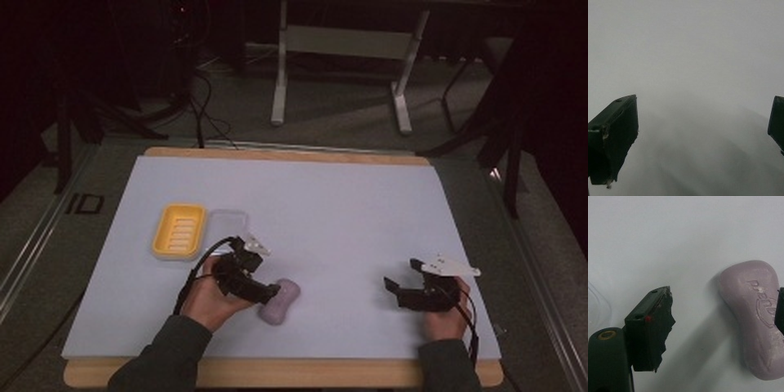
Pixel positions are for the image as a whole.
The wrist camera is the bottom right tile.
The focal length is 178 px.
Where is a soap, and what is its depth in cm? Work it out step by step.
Pixel: (755, 318)
Edges: (742, 263), (772, 379)
Span in the image = √((772 − 742)² + (379 − 263)²) = 120 px
True span ≈ 9.0 cm
Distance from the camera = focal length × true span / span in the image = 178 × 9.0 / 120 = 13.3 cm
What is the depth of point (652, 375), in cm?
14.0
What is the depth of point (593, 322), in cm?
14.7
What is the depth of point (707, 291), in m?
0.17
